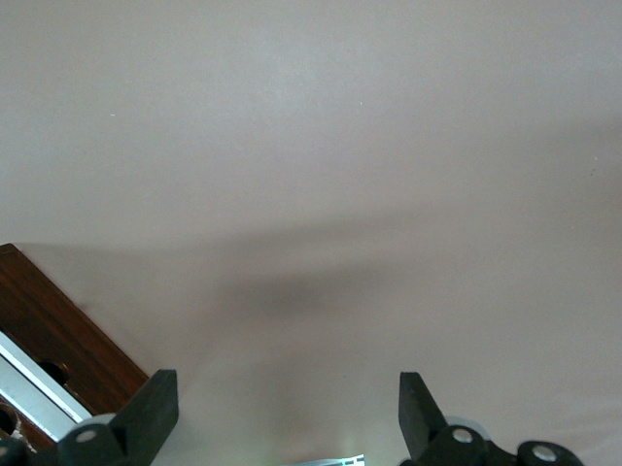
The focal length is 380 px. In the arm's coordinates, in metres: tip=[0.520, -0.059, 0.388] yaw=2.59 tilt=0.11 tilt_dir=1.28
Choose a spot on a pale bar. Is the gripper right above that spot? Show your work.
Pale bar: at (34, 387)
Where the gripper would land: (295, 201)
Gap right in the picture ≈ -0.298 m
Gap up in the picture ≈ -0.180 m
Picture right, in the arm's axes = (cos(yaw), sin(yaw)) = (cos(2.59), sin(2.59)) = (-0.852, 0.524)
Picture up, in the arm's axes = (-sin(yaw), cos(yaw)) = (-0.524, -0.852)
Move = gap right * picture right + gap up * picture up = -0.298 * (-0.852, 0.524) + (-0.180) * (-0.524, -0.852) = (0.348, -0.003) m
Target = tip + move = (0.520, -0.059) + (0.348, -0.003) = (0.868, -0.062) m
Length of the move = sqrt(0.348^2 + (-0.003)^2) = 0.348 m
Lined up (within 0.02 m)? 0.348 >= 0.02, so no
